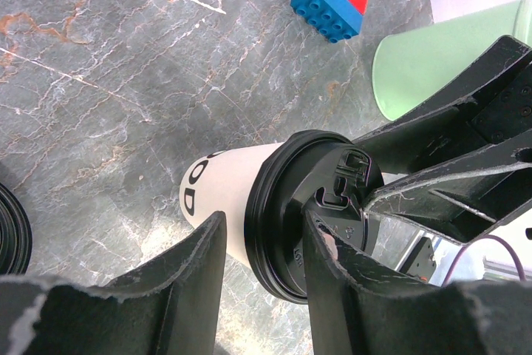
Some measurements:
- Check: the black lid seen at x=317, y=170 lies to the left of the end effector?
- No.
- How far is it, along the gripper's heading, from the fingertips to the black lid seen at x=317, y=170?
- 15 mm.
